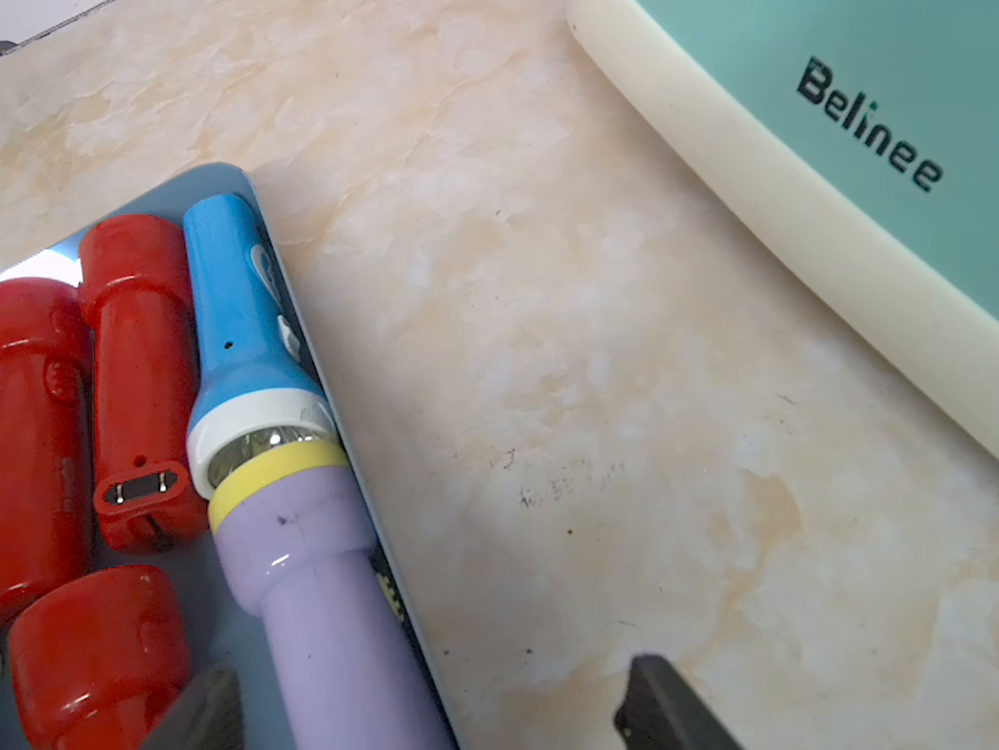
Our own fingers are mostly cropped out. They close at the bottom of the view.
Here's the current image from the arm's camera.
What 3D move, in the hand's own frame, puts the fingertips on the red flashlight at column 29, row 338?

left 16.1 centimeters, then down 3.1 centimeters, then forward 16.5 centimeters

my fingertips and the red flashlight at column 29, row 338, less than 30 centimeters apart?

yes

